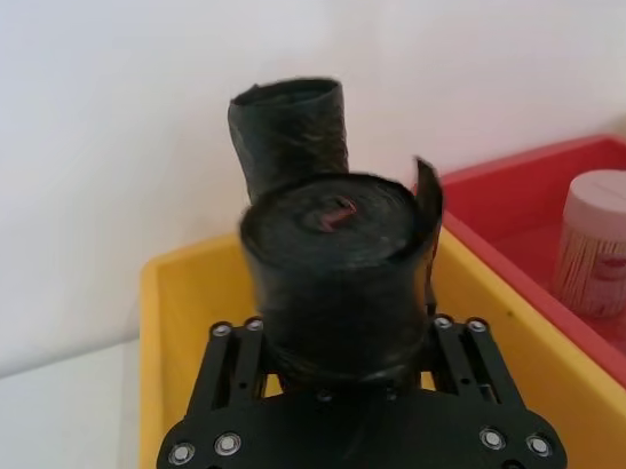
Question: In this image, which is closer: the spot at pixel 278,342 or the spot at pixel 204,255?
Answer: spot at pixel 278,342

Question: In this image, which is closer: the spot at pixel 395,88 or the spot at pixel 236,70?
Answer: spot at pixel 236,70

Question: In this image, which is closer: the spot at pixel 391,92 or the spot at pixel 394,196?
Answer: spot at pixel 394,196

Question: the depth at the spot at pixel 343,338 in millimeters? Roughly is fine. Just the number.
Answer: 117

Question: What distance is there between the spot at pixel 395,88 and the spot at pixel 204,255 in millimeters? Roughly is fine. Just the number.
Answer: 161

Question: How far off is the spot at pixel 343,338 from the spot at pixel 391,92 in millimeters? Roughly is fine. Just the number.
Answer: 212

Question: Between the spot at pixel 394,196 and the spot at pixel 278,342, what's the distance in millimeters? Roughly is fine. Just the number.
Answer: 55

